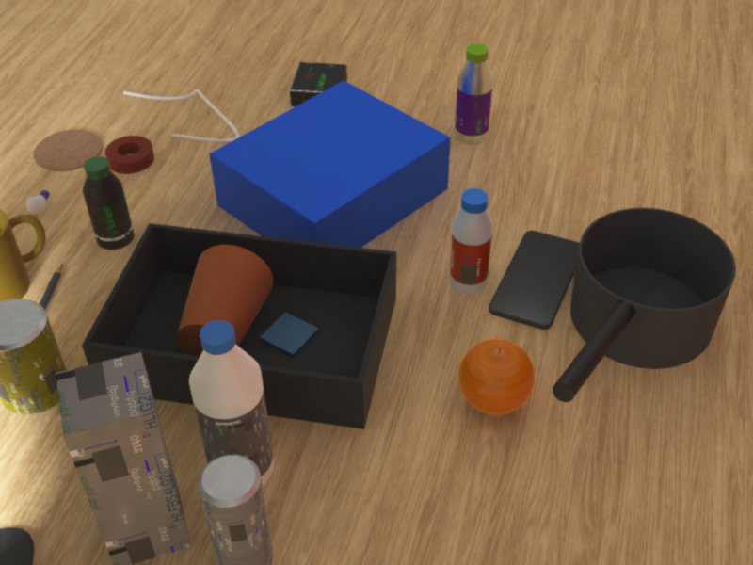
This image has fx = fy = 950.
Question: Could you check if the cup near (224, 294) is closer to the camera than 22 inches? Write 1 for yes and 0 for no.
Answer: 0

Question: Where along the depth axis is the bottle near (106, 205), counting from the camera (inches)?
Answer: Approximately 46.0 inches.

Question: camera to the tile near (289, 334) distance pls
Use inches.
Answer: Somewhere near 43.0 inches.

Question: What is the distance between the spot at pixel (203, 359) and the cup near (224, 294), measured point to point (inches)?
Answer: roughly 7.7 inches

